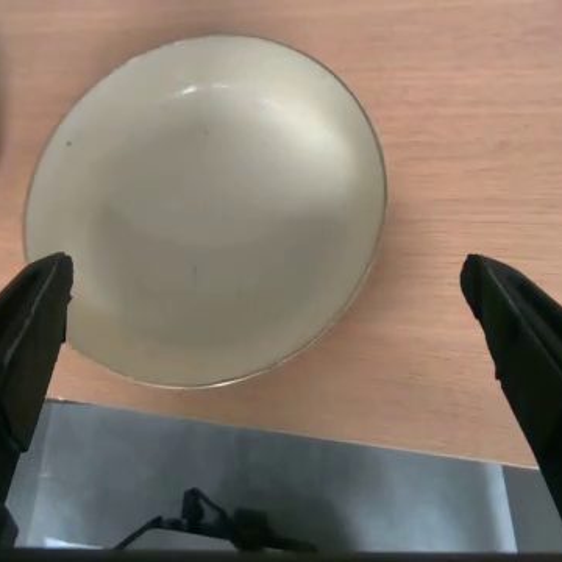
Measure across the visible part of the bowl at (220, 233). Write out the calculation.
Real size ≈ 14.9 cm
Endpoints: (134, 60), (283, 359)
Size in pixels = √((283 − 134)² + (359 − 60)²) = 334 px
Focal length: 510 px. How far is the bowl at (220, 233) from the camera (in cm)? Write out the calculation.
Depth = focal length × real size ÷ size in pixels = 510 × 14.9 ÷ 334 = 22.8 cm
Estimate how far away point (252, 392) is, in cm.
20.2
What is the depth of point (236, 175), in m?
0.230
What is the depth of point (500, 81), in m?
0.216
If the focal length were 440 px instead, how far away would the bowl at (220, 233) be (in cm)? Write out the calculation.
Depth = focal length × real size ÷ size in pixels = 440 × 14.9 ÷ 334 = 19.6 cm
